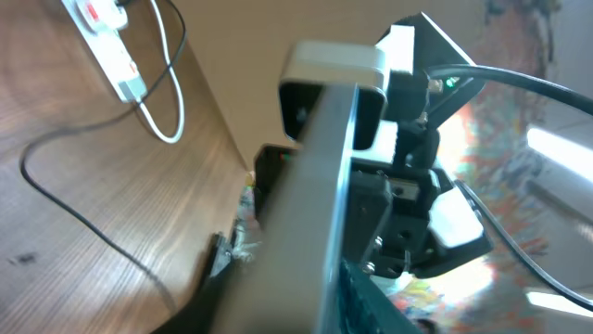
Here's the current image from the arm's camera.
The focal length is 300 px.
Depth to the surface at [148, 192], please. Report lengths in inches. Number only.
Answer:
18.7
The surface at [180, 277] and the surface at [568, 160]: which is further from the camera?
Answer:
surface at [568, 160]
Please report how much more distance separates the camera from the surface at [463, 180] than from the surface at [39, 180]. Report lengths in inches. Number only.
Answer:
99.1
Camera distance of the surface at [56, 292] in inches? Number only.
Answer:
11.5
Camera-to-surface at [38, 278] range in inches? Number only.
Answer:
11.1
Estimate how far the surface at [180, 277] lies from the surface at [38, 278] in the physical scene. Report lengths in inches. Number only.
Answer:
8.9
